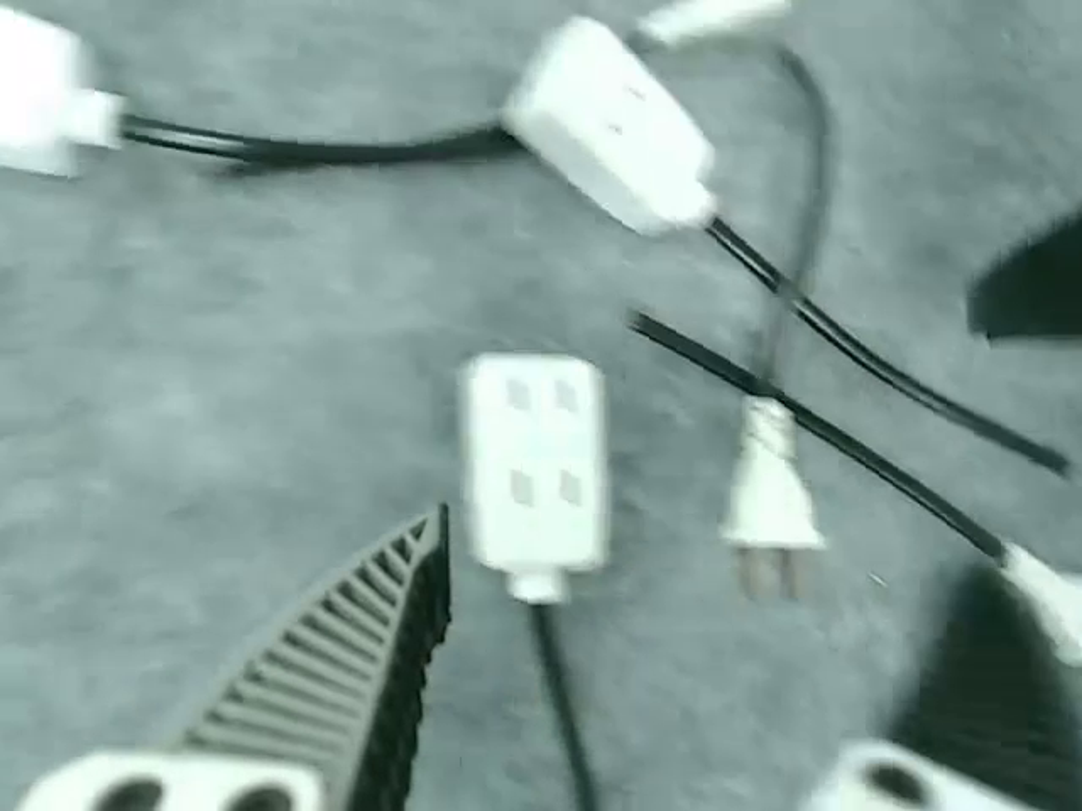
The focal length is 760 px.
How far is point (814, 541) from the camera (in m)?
0.216
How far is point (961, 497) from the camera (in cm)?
23.2
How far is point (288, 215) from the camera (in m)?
0.198
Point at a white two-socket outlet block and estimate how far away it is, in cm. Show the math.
Position in the image: (533, 458)
Endpoints: (529, 354), (540, 604)
Size in pixels = sqrt((540 - 529)^2 + (604 - 354)^2) = 250 px
True size: about 6.0 cm
Distance = focal length * true size / size in pixels = 760 * 6.0 / 250 = 18.2 cm
